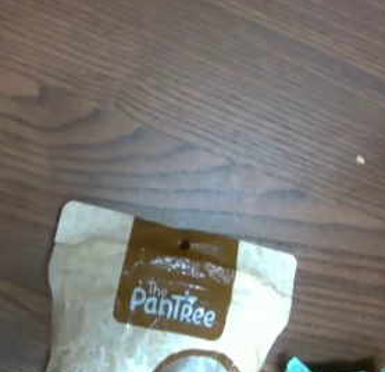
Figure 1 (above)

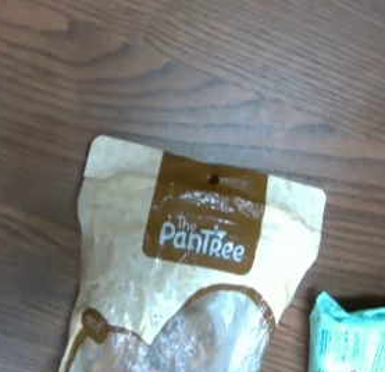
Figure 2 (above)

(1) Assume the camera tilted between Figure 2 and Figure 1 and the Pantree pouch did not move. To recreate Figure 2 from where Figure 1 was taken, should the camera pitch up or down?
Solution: down
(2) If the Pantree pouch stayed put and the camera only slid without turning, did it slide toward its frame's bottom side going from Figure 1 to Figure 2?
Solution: yes
